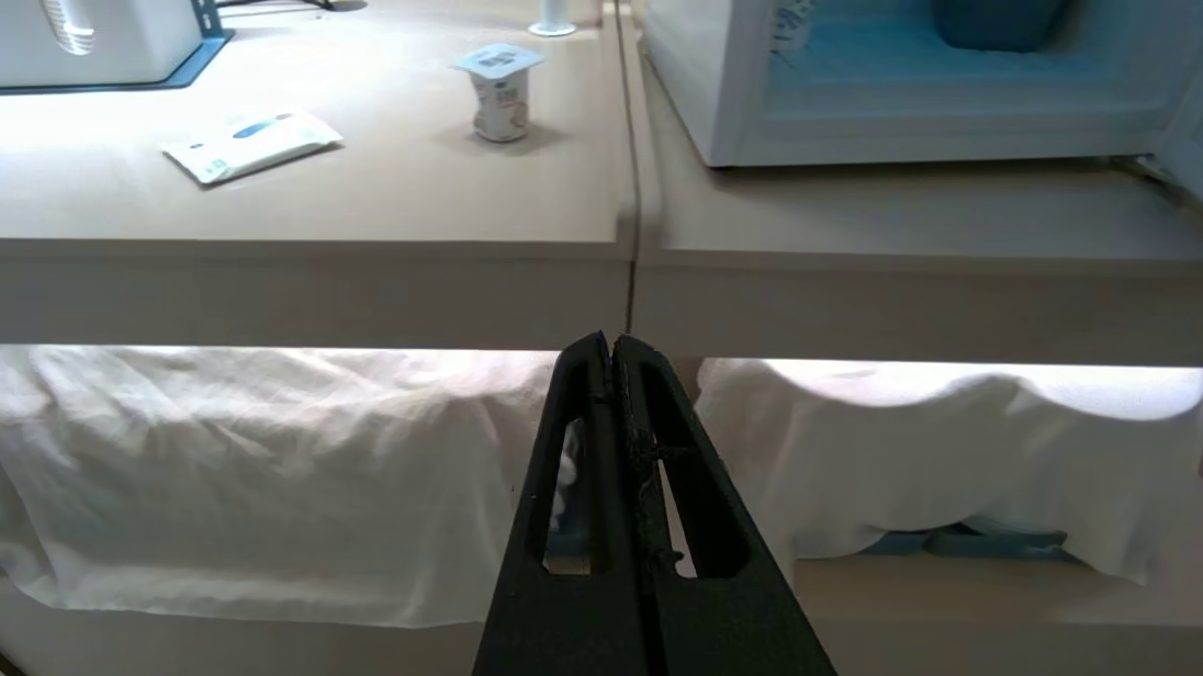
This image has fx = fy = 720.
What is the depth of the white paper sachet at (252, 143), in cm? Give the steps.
Real span ≈ 12.2 cm
Endpoints: (182, 167), (322, 121)
Span in pixels = √((322 - 182)² + (167 - 121)²) = 147 px
Distance = focal length · real span / span in pixels = 720 · 12.2 / 147 = 59.8 cm
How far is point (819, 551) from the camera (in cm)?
84.8
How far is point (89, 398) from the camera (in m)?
0.843
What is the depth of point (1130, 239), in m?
0.494
